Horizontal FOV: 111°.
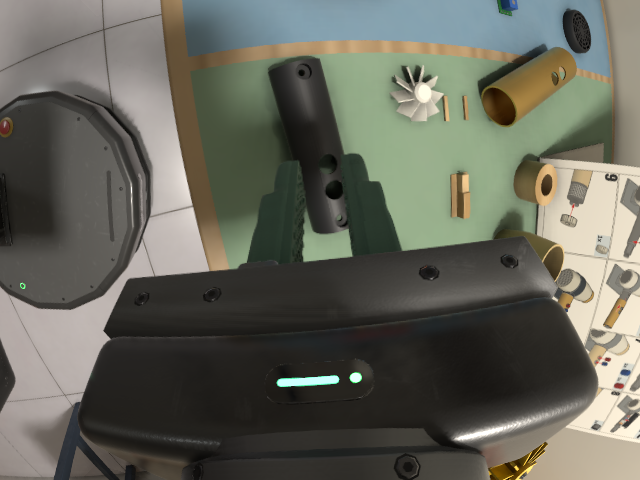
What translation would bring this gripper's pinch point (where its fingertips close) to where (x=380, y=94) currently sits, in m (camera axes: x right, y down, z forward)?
(0.045, -0.077, 0.069)

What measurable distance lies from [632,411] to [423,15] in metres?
0.584

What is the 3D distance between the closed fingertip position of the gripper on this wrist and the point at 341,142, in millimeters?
69

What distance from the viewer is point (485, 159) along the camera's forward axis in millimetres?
281

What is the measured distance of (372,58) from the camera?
0.219m

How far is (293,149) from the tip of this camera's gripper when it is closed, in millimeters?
61

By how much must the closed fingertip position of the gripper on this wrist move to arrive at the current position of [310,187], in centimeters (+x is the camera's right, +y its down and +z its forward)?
(-0.7, -0.3, 5.8)

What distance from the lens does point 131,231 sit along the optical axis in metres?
0.682

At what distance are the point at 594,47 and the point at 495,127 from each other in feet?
0.905

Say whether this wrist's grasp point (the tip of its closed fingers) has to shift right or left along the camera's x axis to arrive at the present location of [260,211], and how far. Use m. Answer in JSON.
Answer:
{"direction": "left", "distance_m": 0.023}

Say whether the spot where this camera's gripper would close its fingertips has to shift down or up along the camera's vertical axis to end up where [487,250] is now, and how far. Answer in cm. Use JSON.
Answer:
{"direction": "down", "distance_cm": 3.5}

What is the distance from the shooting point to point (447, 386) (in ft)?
0.162

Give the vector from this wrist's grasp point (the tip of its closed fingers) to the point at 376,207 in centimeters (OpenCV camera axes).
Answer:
(1.9, 2.1, -4.5)

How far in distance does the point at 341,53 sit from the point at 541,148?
253 mm

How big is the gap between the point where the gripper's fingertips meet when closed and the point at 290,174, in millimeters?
22

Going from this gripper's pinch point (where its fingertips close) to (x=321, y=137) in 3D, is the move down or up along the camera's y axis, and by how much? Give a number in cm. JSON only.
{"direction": "up", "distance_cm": 3.3}

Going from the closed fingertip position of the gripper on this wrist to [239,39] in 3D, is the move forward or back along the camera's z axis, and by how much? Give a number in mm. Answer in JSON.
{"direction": "forward", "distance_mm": 26}

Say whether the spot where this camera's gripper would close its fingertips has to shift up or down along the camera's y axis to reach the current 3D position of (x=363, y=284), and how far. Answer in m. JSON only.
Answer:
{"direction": "down", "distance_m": 0.042}

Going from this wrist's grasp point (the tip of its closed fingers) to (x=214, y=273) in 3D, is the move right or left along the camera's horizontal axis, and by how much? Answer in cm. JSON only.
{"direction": "left", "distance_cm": 2.8}

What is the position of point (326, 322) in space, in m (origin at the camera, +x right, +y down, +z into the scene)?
(0.001, 0.017, 0.065)
